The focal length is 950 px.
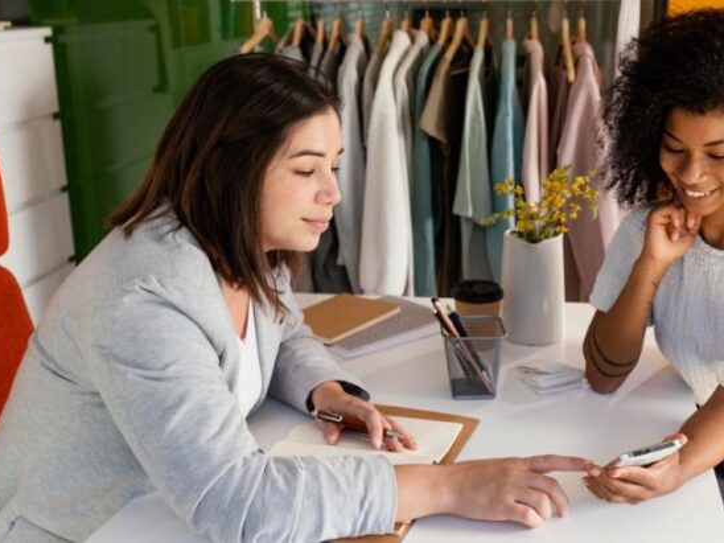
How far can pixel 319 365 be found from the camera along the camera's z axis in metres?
1.45

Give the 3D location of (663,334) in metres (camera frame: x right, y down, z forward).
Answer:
(0.48, 0.10, 1.48)

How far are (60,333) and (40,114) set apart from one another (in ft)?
6.21

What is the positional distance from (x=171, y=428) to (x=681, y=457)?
62 centimetres

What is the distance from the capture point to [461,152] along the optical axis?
8.24 feet

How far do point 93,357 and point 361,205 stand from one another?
5.30ft

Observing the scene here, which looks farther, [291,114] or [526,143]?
[526,143]

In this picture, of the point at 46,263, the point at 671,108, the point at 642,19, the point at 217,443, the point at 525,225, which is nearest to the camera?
the point at 217,443

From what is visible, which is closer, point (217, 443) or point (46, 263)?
point (217, 443)

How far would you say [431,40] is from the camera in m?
2.75

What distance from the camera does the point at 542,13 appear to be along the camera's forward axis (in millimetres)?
2706

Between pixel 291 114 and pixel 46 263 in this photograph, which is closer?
pixel 291 114

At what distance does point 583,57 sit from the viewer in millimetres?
2424

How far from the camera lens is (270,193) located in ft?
3.97

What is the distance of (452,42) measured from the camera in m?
2.63

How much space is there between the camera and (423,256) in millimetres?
2647

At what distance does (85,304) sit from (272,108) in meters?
0.33

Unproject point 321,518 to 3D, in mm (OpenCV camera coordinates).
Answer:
(-44, 270, 1039)

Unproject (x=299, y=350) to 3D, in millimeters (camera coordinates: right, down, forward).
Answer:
(-99, 125, 1501)

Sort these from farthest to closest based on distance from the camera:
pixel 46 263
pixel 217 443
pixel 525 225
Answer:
pixel 46 263 > pixel 525 225 > pixel 217 443

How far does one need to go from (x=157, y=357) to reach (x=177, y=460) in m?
0.12

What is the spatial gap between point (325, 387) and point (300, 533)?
14.8 inches

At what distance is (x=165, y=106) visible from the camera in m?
3.05
